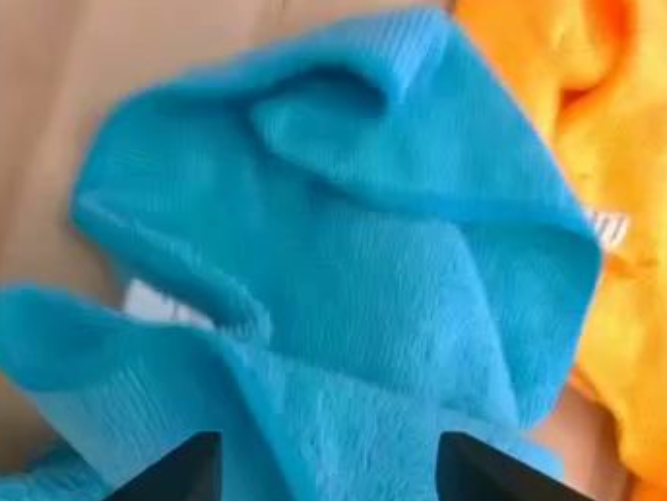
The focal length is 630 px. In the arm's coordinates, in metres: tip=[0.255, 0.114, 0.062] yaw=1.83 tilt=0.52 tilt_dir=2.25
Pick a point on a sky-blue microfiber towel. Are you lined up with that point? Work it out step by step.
Sky-blue microfiber towel: at (320, 187)
Spot straight below the gripper: (191, 374)
Offset right in the image: about 0.035 m
Offset up in the image: about 0.052 m
Image right, in the arm's axes = (cos(yaw), sin(yaw)) = (cos(1.83), sin(1.83)) = (-0.256, 0.967)
Image up, in the arm's axes = (-sin(yaw), cos(yaw)) = (-0.967, -0.256)
Move = offset right * image right + offset up * image up = 0.035 * (-0.256, 0.967) + 0.052 * (-0.967, -0.256) = (-0.059, 0.021) m
New position = tip + move = (0.255, 0.114) + (-0.059, 0.021) = (0.196, 0.135) m
Distance to move = sqrt((-0.059)^2 + 0.021^2) = 0.063 m
Lined up (within 0.02 m)? 0.063 >= 0.02, so no
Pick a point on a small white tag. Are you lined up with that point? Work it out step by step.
Small white tag: at (150, 305)
Spot straight below the gripper: (191, 374)
Offset right in the image: about -0.012 m
Offset up in the image: about 0.020 m
Image right, in the arm's axes = (cos(yaw), sin(yaw)) = (cos(1.83), sin(1.83)) = (-0.256, 0.967)
Image up, in the arm's axes = (-sin(yaw), cos(yaw)) = (-0.967, -0.256)
Move = offset right * image right + offset up * image up = -0.012 * (-0.256, 0.967) + 0.020 * (-0.967, -0.256) = (-0.016, -0.017) m
New position = tip + move = (0.255, 0.114) + (-0.016, -0.017) = (0.239, 0.097) m
Distance to move = sqrt((-0.016)^2 + (-0.017)^2) = 0.023 m
Lined up (within 0.02 m)? 0.023 >= 0.02, so no
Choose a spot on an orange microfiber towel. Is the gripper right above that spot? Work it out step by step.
Orange microfiber towel: at (602, 61)
Spot straight below the gripper: (191, 374)
Offset right in the image: about 0.142 m
Offset up in the image: about 0.099 m
Image right, in the arm's axes = (cos(yaw), sin(yaw)) = (cos(1.83), sin(1.83)) = (-0.256, 0.967)
Image up, in the arm's axes = (-sin(yaw), cos(yaw)) = (-0.967, -0.256)
Move = offset right * image right + offset up * image up = 0.142 * (-0.256, 0.967) + 0.099 * (-0.967, -0.256) = (-0.132, 0.112) m
New position = tip + move = (0.255, 0.114) + (-0.132, 0.112) = (0.123, 0.226) m
Distance to move = sqrt((-0.132)^2 + 0.112^2) = 0.173 m
Lined up (within 0.02 m)? 0.173 >= 0.02, so no
